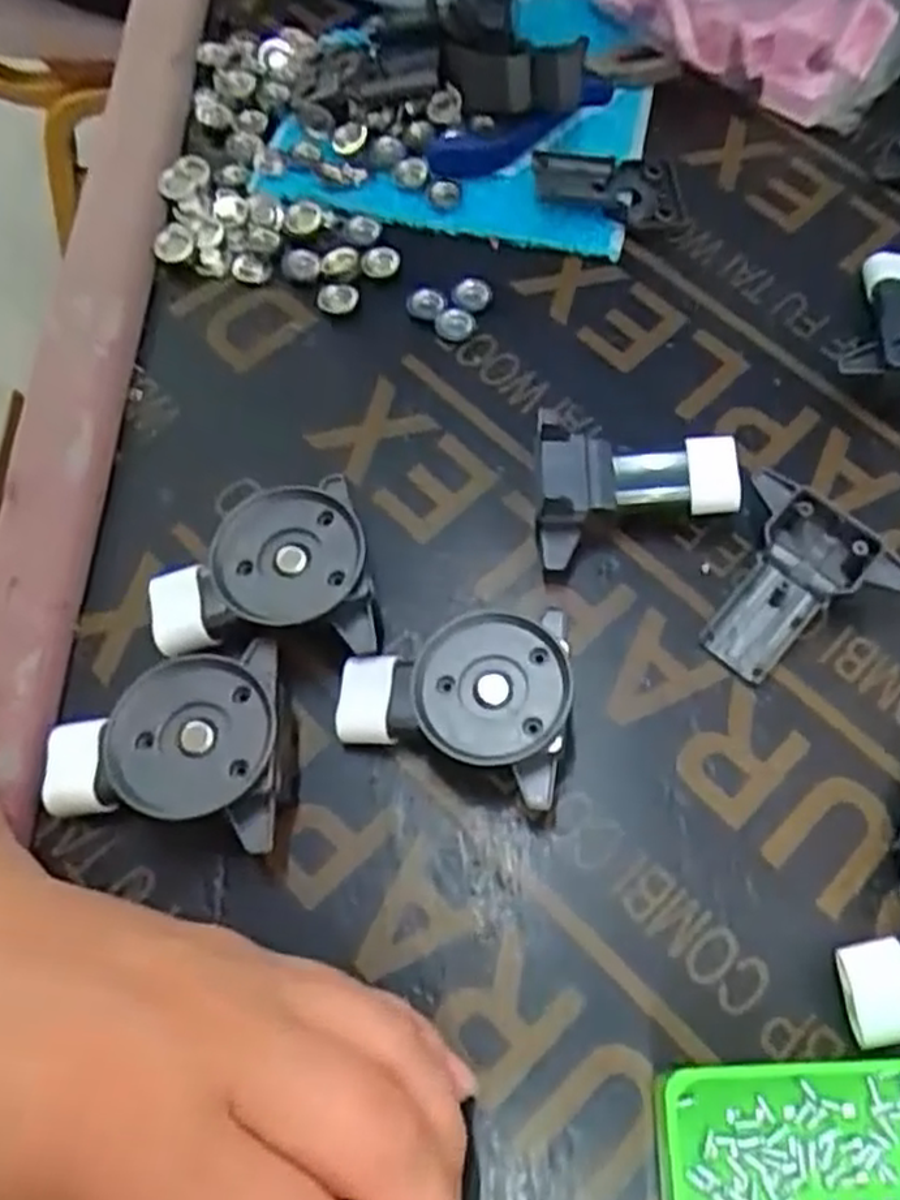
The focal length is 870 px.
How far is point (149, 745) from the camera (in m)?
0.221
